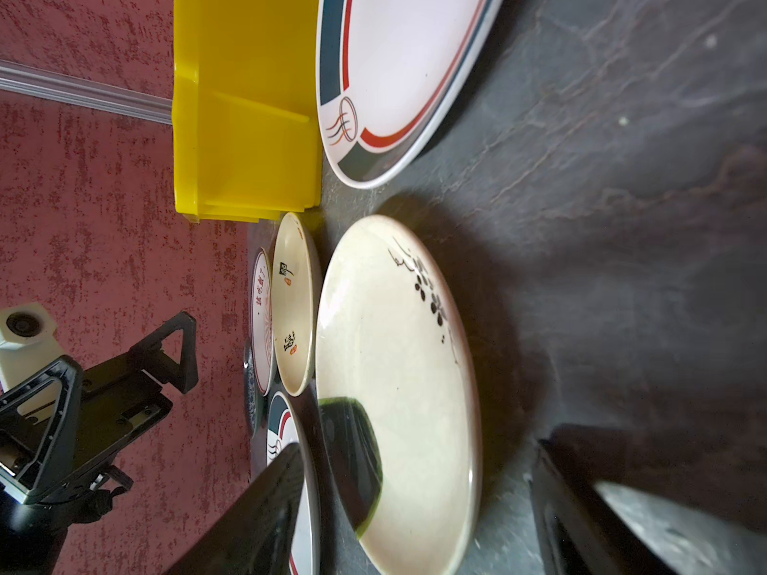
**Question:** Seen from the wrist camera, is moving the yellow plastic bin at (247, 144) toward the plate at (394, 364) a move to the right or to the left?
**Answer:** right

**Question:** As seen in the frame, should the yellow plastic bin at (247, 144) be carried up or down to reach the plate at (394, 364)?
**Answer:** down

